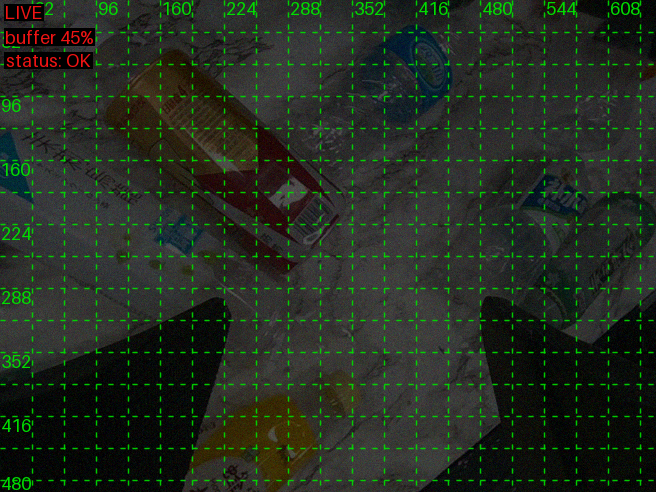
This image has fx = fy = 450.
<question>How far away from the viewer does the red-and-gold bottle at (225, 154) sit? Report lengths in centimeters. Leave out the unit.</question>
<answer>25.4</answer>
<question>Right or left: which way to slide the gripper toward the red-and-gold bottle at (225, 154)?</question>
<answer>left</answer>
